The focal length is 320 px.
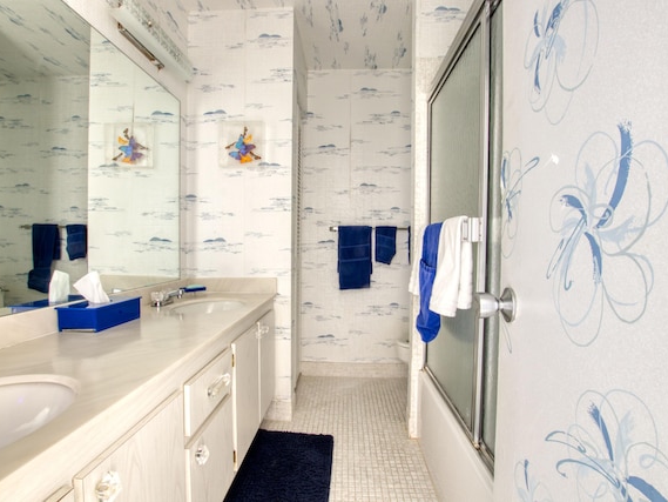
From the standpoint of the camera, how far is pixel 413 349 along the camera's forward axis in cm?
181

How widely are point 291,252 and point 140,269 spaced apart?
2.82 feet

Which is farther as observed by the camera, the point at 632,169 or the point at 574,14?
the point at 574,14

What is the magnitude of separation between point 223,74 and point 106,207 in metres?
1.23

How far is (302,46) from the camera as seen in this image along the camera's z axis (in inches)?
95.8

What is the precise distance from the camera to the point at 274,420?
2043 mm

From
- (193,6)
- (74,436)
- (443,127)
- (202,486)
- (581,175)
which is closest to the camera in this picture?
(581,175)

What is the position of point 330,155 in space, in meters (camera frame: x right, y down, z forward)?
(-0.03, -0.83, 2.77)

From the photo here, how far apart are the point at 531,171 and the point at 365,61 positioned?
2.55 metres

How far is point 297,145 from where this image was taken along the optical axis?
2.36 metres

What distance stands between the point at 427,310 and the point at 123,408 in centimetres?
106

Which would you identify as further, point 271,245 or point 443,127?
point 271,245

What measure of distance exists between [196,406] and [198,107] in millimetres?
1831

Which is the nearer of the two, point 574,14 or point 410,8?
point 574,14

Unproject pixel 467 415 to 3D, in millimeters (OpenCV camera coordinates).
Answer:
(488, 599, 1153)

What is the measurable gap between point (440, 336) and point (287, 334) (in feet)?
3.29

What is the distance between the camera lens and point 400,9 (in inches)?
81.0

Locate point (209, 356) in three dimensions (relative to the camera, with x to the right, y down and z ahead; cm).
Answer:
(-42, 35, 106)

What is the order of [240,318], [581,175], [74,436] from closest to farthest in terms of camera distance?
[581,175]
[74,436]
[240,318]

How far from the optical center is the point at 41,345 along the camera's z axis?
91cm

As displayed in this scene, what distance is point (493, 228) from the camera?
99 cm

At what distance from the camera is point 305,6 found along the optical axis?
203 centimetres

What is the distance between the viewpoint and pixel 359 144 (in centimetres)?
278
